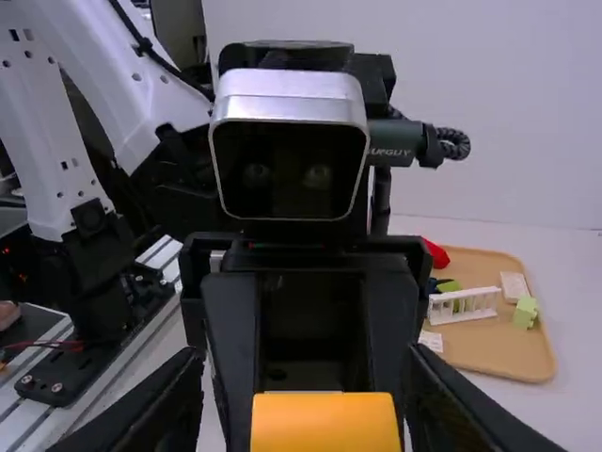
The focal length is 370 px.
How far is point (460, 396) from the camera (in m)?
0.065
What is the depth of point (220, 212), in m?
0.215
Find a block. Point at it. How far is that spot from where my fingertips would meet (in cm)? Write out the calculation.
Where the fingertips would meet: pixel (304, 365), depth ≈ 9.5 cm
Block: pixel (326, 425), depth ≈ 7.8 cm
Forward = object depth - fingertip depth = 7.8 - 9.5 = -1.7 cm
Right of the fingertips ≈ 0.5 cm
Down from the fingertips ≈ 0.7 cm
Straight-line distance = sqrt(forward^2 + right^2 + down^2) = sqrt((-1.7)^2 + 0.5^2 + 0.7^2) = 1.9 cm
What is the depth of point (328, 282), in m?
0.134
